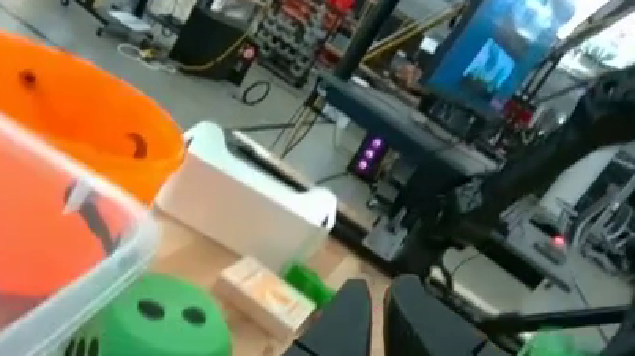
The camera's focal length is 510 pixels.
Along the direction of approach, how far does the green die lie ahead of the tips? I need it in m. Something like 0.129m.
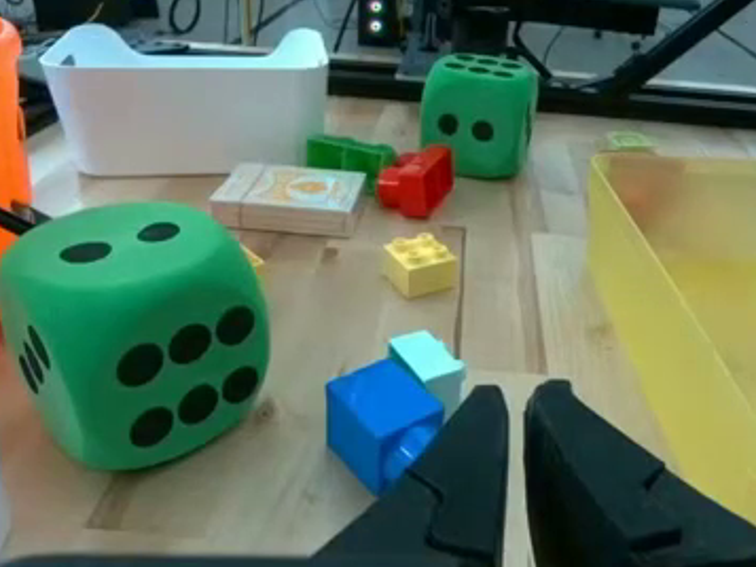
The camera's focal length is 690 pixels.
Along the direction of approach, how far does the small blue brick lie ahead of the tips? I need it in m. Something like 0.133m.
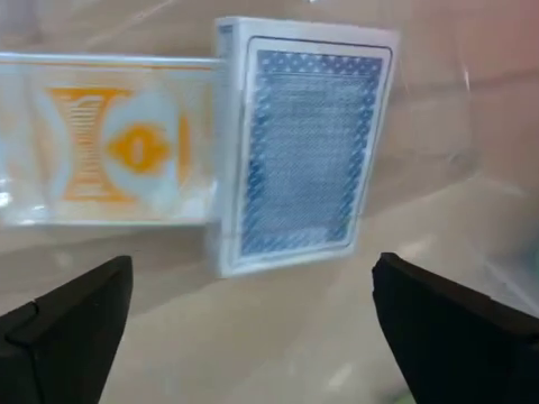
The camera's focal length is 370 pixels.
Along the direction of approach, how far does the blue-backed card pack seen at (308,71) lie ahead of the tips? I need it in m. Something like 0.037m.
